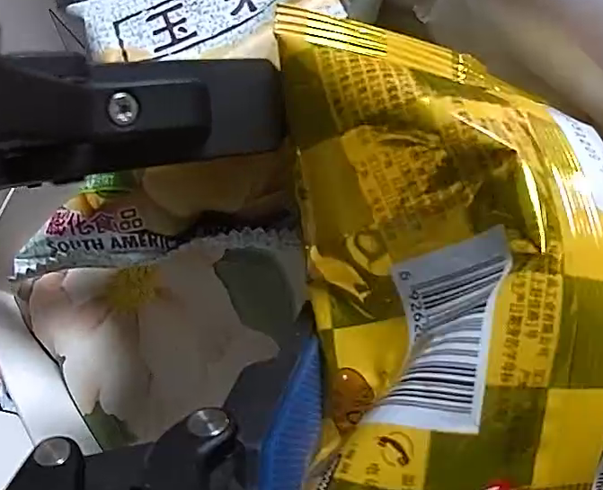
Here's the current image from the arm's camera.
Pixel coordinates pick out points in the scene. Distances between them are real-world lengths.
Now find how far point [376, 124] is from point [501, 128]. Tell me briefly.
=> Roughly 2.1 centimetres.
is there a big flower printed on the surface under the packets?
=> yes, a pale one
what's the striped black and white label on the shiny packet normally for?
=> scanning the product at checkout
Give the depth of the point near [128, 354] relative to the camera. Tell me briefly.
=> 18.7 centimetres.
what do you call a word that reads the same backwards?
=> a palindrome
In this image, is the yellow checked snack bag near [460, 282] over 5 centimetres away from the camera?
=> yes
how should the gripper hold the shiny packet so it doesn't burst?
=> gently, by the sealed edge
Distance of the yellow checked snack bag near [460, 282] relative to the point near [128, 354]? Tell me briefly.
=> Just about 14.0 centimetres.
